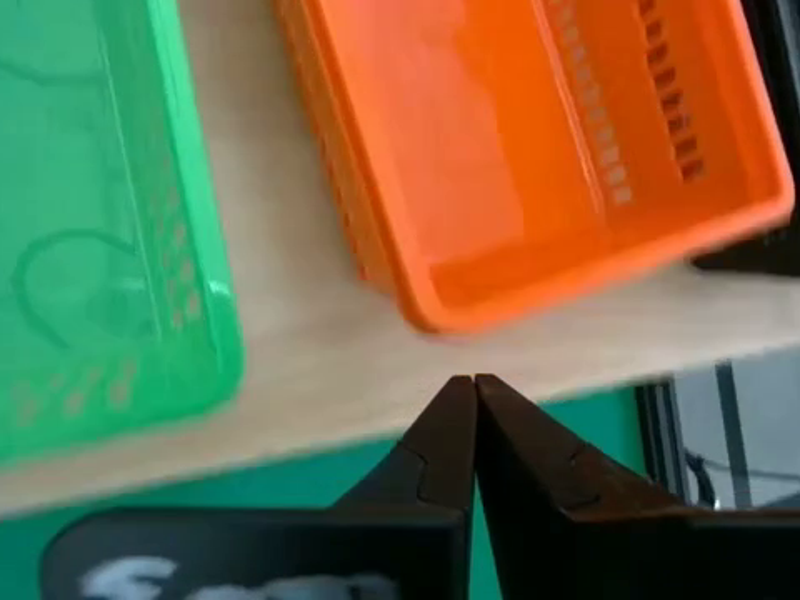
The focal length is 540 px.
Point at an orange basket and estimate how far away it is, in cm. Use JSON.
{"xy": [547, 134], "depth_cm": 18.1}
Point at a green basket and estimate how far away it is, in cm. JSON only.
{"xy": [62, 344], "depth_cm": 12.6}
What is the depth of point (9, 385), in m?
0.119
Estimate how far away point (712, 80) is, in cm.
14.1
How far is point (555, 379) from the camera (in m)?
0.180
